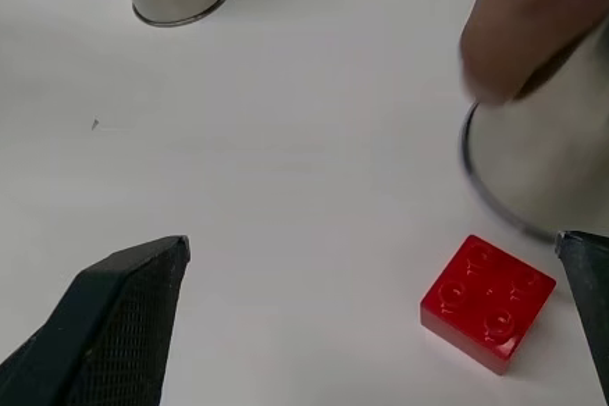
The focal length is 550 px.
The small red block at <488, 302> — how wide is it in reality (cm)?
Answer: It's about 3.2 cm across.
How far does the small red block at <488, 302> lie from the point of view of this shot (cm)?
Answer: Depth: 17.5 cm.
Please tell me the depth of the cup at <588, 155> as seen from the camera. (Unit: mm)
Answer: Estimated at 148 mm.
